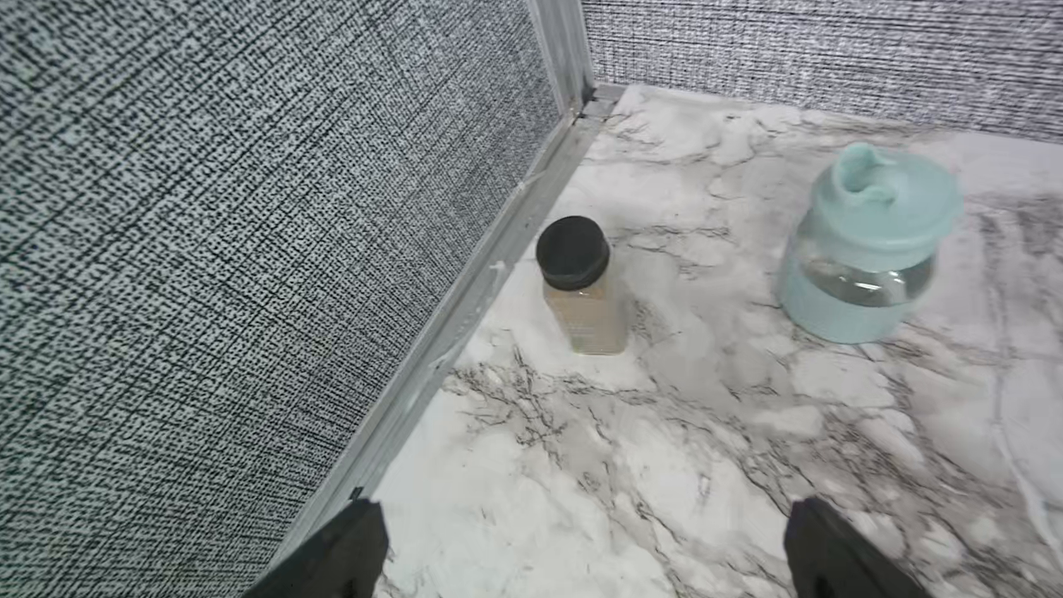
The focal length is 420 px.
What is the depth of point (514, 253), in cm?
40.0
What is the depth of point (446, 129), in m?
0.399
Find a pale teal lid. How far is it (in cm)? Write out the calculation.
Pixel: (886, 198)
Edge pixels: (868, 270), (899, 151)
Span in pixels = √((899 − 868)² + (270 − 151)²) = 123 px
Actual span ≈ 6.2 cm
Distance = focal length × actual span ÷ span in pixels = 420 × 6.2 ÷ 123 = 21.2 cm
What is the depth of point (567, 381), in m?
0.318
